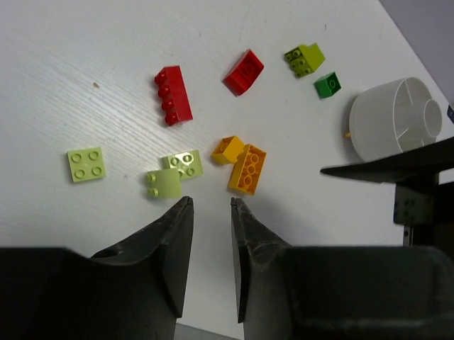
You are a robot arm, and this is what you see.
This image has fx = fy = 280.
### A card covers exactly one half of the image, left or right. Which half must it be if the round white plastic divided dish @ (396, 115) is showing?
left

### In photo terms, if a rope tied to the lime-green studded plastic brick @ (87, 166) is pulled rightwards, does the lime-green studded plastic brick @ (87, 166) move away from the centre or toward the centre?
toward the centre

